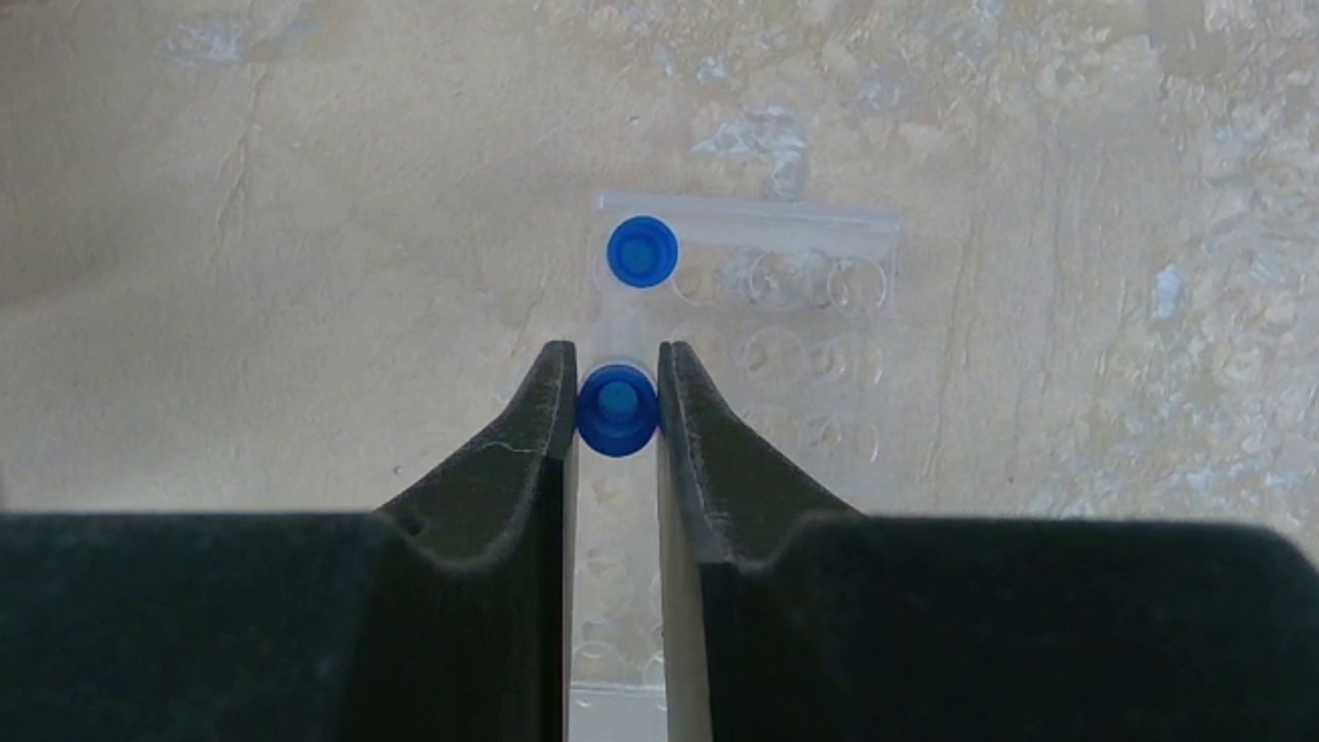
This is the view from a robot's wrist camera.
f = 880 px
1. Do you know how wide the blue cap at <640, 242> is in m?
Around 0.013 m, I'd say.
